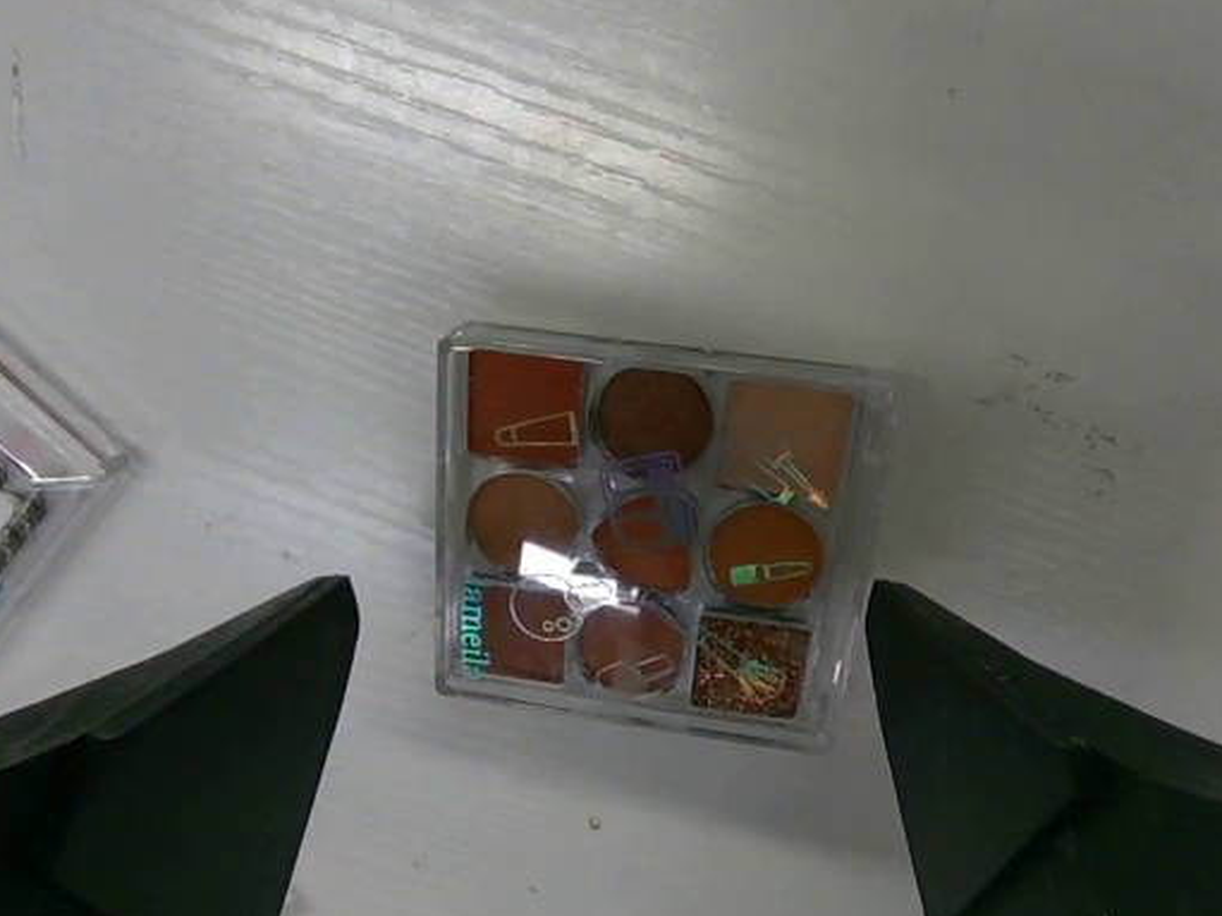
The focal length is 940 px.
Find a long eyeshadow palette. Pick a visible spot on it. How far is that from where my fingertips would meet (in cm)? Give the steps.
Where the fingertips would meet: pixel (606, 602), depth ≈ 14.9 cm
Long eyeshadow palette: pixel (656, 505), depth ≈ 15.2 cm
Forward = object depth - fingertip depth = 15.2 - 14.9 = 0.3 cm
Right of the fingertips ≈ 0.8 cm
Down from the fingertips ≈ -1.5 cm
Distance = √(forward² + right² + down²) = √(0.3² + 0.8² + (-1.5)²) = 1.7 cm
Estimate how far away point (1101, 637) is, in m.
0.157
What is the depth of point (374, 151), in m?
0.144
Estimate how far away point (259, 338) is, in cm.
15.7
